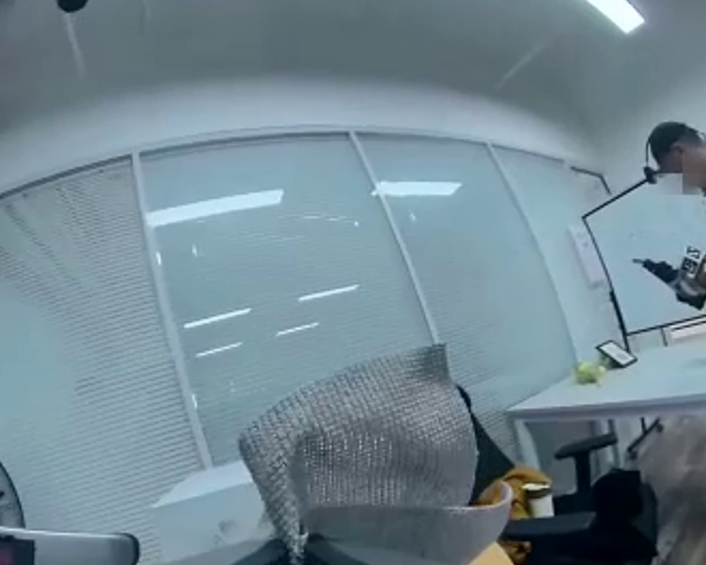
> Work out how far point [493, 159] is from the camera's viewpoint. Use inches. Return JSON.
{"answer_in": 88.1}
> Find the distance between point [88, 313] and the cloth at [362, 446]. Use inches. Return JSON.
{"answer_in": 51.4}
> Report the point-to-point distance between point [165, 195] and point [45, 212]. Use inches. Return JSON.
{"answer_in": 20.9}
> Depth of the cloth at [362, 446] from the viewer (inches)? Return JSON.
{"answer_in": 4.1}
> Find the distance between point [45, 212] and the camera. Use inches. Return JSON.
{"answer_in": 41.5}
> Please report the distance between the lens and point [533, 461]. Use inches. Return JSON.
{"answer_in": 53.6}
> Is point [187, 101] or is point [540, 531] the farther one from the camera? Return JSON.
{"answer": "point [187, 101]"}
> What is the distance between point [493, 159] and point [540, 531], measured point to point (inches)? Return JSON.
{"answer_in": 87.3}
